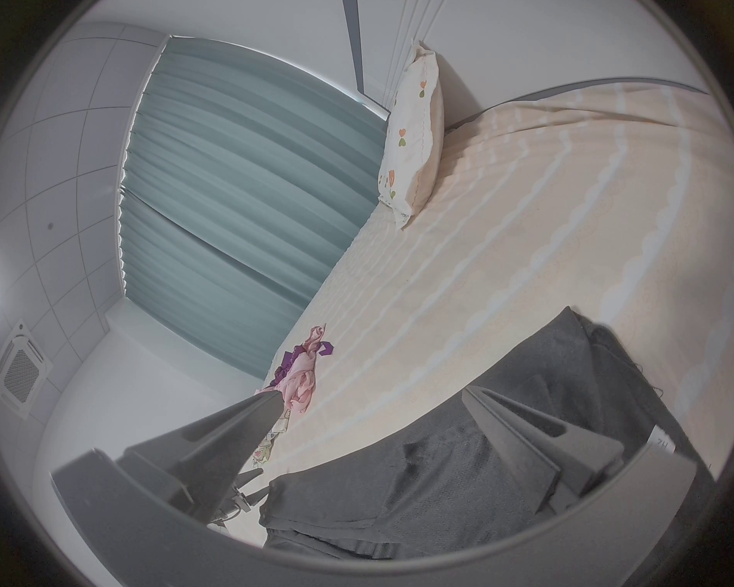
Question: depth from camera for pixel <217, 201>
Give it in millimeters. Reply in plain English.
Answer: Somewhere near 1299 millimetres.

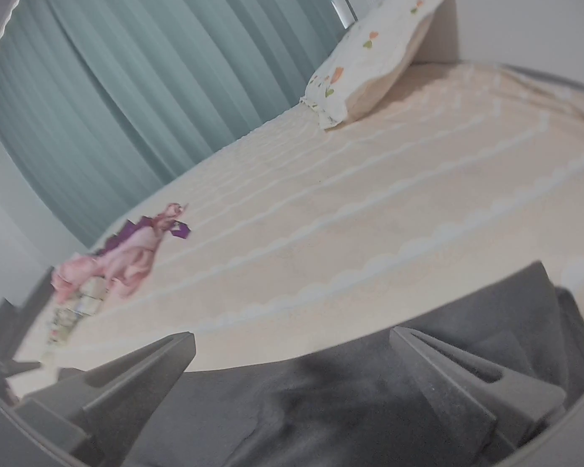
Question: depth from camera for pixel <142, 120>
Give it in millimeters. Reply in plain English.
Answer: Somewhere near 1228 millimetres.

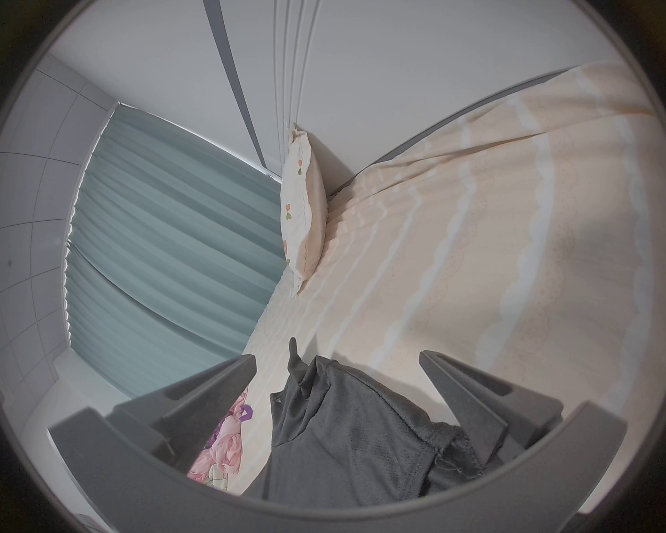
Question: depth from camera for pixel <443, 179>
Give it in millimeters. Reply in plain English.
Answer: Somewhere near 174 millimetres.

